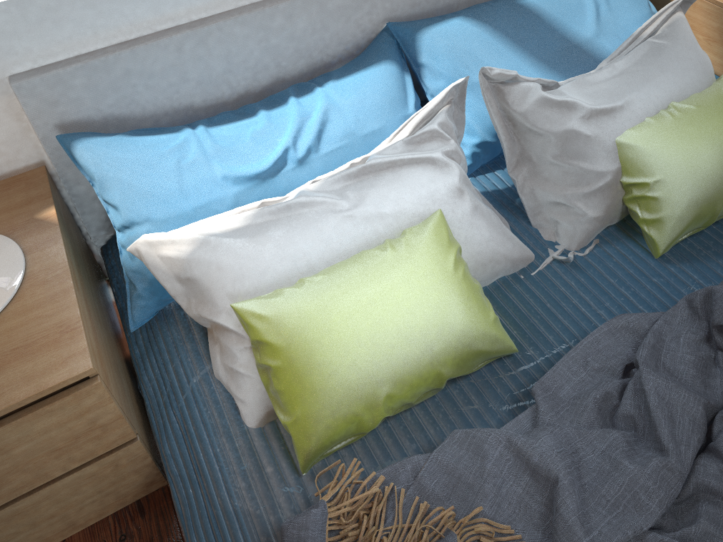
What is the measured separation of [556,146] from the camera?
1415mm

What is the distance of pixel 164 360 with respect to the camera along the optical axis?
140 cm

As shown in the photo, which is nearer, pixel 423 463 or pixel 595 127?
pixel 423 463

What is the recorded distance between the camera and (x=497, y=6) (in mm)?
1608

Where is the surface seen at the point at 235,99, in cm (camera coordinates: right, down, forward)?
(-32, -44, 155)

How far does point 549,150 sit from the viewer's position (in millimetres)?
1426

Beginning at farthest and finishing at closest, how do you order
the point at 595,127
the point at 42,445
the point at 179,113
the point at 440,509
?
1. the point at 179,113
2. the point at 595,127
3. the point at 42,445
4. the point at 440,509

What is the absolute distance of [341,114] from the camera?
1.45 meters

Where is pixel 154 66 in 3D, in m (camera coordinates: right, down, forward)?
(-0.48, -0.47, 1.38)

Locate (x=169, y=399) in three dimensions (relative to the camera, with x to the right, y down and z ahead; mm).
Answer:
(-399, 260, 1362)

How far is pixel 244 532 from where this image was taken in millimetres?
1155

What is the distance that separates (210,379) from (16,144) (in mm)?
702

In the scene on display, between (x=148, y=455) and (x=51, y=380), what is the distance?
0.34m

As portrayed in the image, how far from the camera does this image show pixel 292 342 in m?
1.16

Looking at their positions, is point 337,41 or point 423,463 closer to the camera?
point 423,463

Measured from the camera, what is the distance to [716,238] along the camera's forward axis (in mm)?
1460

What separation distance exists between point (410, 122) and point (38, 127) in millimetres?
835

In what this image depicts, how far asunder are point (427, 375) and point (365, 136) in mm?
585

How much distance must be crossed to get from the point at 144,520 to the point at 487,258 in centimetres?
94

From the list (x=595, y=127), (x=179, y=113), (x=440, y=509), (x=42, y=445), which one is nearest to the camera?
(x=440, y=509)

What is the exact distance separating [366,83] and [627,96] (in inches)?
24.5

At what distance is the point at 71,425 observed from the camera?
1175 mm

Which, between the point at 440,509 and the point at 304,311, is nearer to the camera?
the point at 440,509
